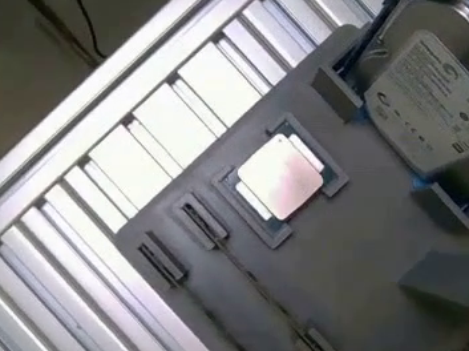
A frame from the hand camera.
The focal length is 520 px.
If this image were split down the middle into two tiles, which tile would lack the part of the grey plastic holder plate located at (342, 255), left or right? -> Left.
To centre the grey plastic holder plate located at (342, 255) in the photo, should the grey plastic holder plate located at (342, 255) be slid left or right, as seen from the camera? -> Left.
